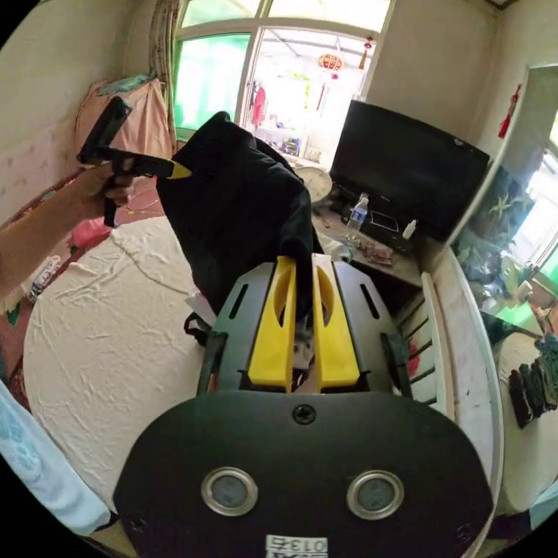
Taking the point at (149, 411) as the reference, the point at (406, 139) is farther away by 30.1 cm.
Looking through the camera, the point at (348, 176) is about 104.3 cm away.
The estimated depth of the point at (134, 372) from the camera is 46.9 cm.
